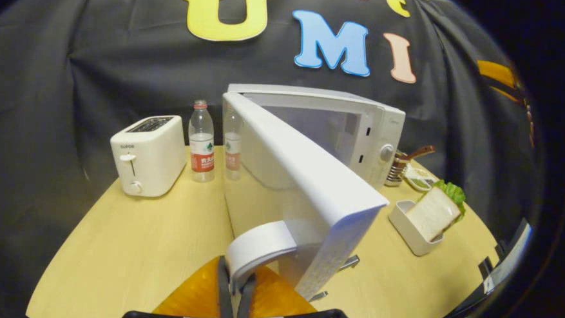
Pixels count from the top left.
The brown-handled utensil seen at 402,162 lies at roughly 593 mm from the camera.
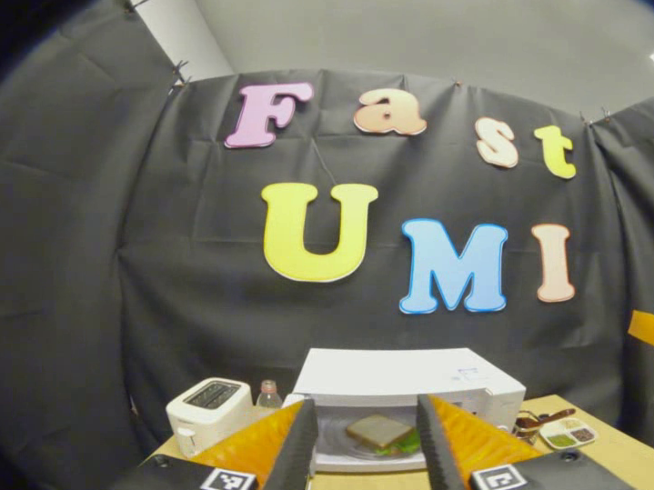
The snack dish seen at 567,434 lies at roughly 411 mm from the camera.
